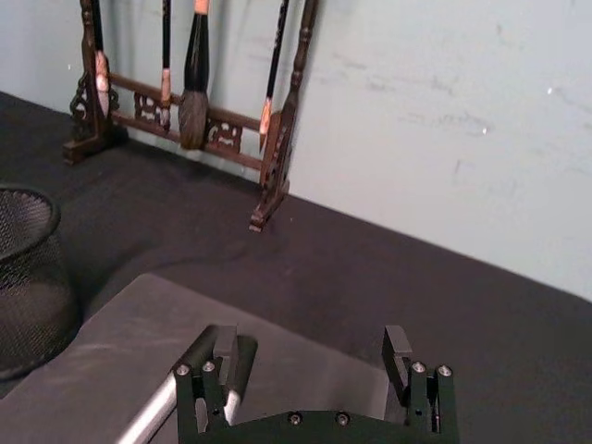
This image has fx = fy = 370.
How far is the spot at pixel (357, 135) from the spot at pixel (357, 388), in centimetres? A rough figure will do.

About 27cm

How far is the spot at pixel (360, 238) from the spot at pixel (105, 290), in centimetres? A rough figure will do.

About 27cm

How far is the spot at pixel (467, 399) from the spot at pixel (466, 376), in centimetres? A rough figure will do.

About 2cm

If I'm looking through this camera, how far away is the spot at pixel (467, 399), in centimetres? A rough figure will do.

About 28cm

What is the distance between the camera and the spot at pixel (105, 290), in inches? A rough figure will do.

About 12in

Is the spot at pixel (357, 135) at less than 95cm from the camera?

Yes

